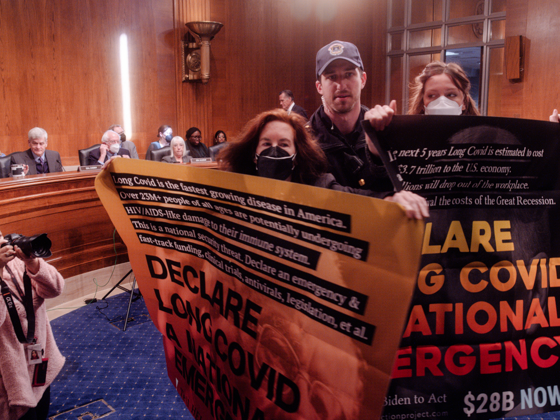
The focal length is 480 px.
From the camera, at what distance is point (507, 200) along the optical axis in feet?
4.29

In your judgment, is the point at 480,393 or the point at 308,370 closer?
the point at 308,370

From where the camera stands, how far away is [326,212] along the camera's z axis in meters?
0.84

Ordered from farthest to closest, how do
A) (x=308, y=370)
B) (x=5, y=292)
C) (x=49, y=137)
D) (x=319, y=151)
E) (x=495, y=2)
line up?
(x=495, y=2)
(x=49, y=137)
(x=5, y=292)
(x=319, y=151)
(x=308, y=370)

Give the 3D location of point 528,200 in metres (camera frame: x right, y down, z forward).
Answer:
(0.68, -0.03, 1.33)

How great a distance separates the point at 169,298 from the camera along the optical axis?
50.6 inches

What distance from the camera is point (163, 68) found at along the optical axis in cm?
791

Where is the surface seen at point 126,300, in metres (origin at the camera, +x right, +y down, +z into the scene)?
(-1.41, 0.83, 4.44)

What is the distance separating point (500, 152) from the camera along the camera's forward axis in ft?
4.19

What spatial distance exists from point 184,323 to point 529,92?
808 cm

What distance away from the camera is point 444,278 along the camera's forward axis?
50.4 inches

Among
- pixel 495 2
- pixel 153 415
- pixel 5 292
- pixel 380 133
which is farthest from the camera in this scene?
pixel 495 2

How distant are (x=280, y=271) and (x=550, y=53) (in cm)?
818

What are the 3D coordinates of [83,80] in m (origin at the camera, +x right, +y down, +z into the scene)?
(-2.78, -1.83, 6.85)

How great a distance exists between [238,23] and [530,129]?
327 inches

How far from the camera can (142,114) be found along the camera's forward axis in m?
7.70

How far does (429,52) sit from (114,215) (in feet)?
32.1

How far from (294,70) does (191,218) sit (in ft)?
30.1

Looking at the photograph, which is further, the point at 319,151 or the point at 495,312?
the point at 319,151

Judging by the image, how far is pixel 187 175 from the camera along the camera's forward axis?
3.72 feet

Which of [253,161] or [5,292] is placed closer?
[253,161]

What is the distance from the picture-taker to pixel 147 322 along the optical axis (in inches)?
156

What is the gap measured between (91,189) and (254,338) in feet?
12.7
